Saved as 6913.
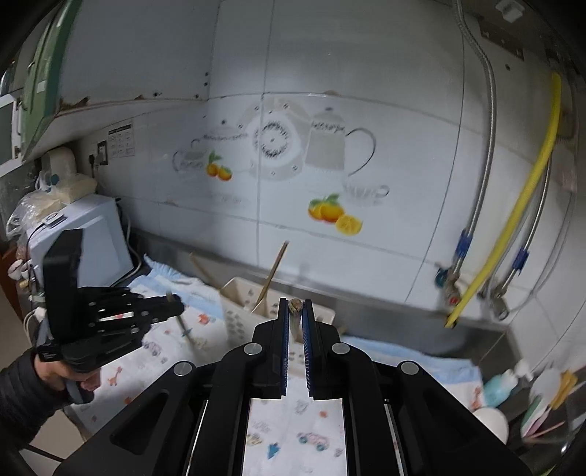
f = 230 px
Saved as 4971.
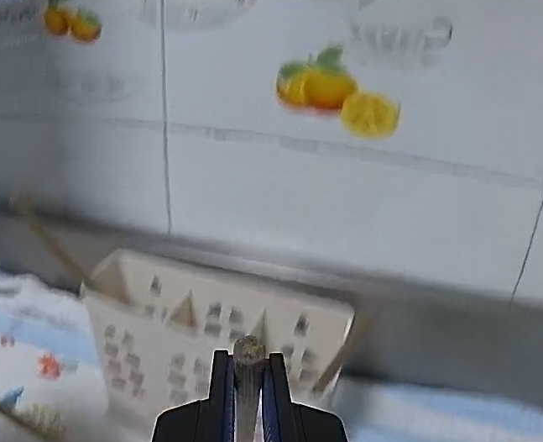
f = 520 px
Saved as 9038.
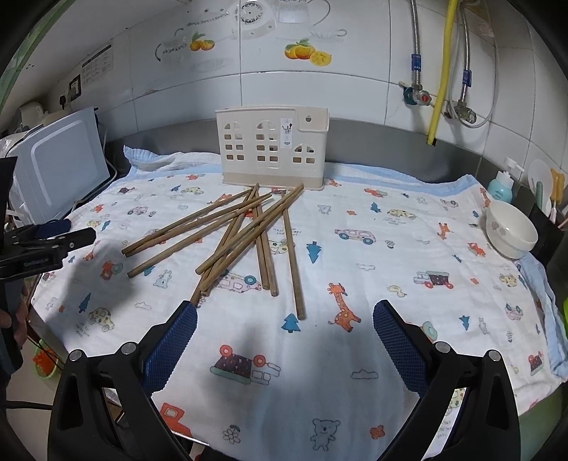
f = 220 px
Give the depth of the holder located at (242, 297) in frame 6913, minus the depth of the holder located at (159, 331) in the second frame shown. 0.083 m
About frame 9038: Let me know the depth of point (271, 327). About 0.183 m
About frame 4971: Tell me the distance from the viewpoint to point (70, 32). About 0.426 m
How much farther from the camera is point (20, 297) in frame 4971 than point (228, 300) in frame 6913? 0.173 m
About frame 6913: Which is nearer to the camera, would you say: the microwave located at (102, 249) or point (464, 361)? Point (464, 361)
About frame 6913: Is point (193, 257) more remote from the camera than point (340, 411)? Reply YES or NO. YES
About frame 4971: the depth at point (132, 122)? About 0.453 m
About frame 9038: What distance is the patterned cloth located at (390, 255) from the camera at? About 0.249 m
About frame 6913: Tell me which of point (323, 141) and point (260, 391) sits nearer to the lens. Point (260, 391)
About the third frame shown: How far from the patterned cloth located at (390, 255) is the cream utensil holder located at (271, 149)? About 0.246 m
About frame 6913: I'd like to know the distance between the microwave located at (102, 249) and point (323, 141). About 0.620 m
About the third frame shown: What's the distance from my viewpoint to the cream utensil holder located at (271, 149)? About 0.340 m
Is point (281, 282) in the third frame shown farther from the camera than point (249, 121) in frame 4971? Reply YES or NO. NO
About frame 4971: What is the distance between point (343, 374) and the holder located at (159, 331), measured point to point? About 0.213 m
